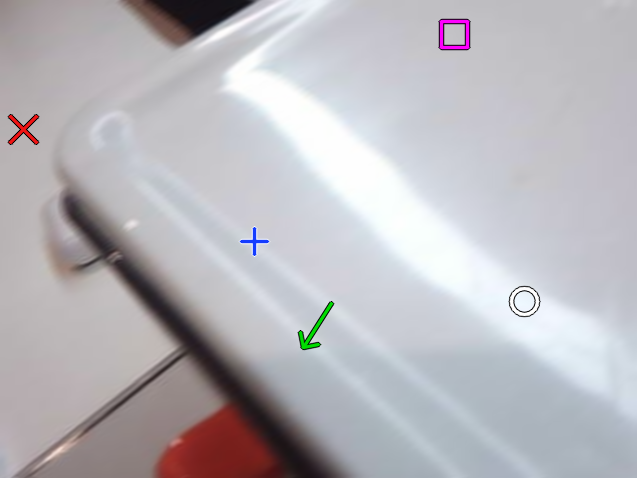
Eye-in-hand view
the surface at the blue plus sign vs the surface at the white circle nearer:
the surface at the white circle
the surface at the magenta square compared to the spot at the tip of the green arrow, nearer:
the spot at the tip of the green arrow
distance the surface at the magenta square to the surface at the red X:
457 mm
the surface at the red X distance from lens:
521 mm
